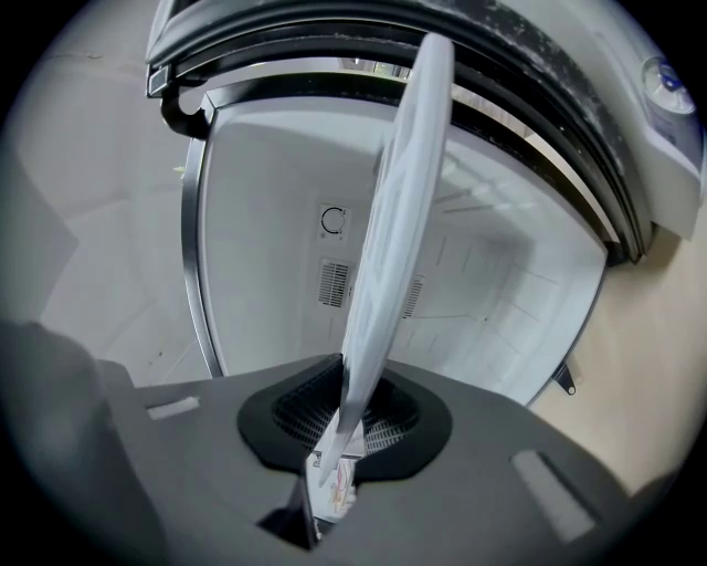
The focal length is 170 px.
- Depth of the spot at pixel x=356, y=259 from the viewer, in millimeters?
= 308
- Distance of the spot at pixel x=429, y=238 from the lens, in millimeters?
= 288
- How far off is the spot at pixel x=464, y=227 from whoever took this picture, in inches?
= 10.3
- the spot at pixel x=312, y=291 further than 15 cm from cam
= yes
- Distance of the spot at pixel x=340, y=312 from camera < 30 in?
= yes
